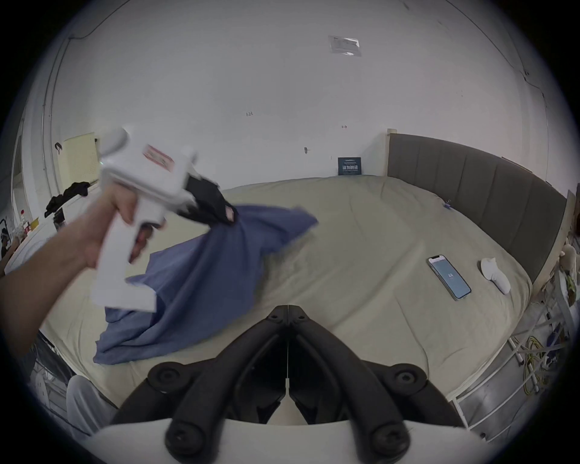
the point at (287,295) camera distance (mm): 327
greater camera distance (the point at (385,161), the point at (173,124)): point at (385,161)
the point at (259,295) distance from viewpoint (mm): 330
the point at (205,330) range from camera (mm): 244
